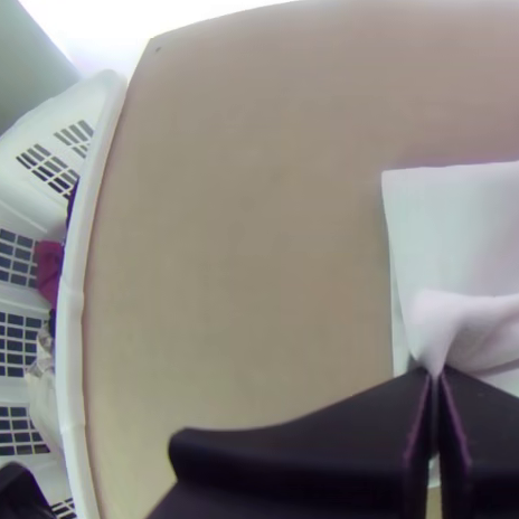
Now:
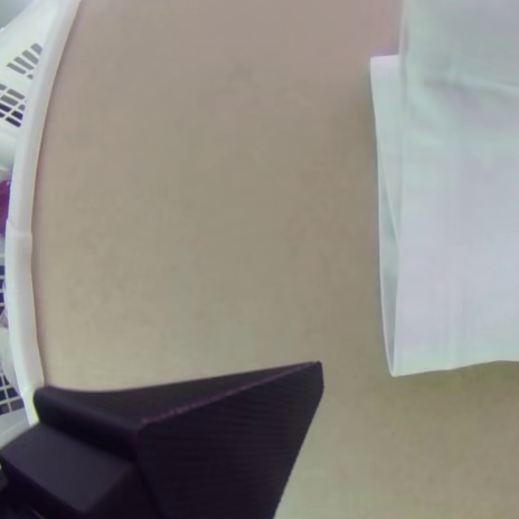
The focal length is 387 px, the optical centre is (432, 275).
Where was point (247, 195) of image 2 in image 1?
[282, 283]
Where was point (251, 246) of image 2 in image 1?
[285, 325]
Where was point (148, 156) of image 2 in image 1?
[196, 243]
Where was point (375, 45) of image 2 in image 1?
[390, 156]
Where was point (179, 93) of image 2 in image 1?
[223, 191]
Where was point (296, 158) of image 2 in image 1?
[323, 254]
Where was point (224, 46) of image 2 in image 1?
[260, 153]
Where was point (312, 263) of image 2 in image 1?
[336, 341]
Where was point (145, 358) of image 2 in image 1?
[187, 413]
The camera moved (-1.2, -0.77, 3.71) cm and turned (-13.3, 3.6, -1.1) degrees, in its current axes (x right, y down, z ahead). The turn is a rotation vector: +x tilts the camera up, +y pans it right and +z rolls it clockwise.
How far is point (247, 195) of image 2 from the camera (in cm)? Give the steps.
Same point in image 1: (282, 283)
Lens distortion: too large to triangulate
Estimated depth ≈ 17.2 cm
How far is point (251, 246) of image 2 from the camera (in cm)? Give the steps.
Same point in image 1: (285, 325)
Lens distortion: too large to triangulate
Estimated depth ≈ 17.3 cm
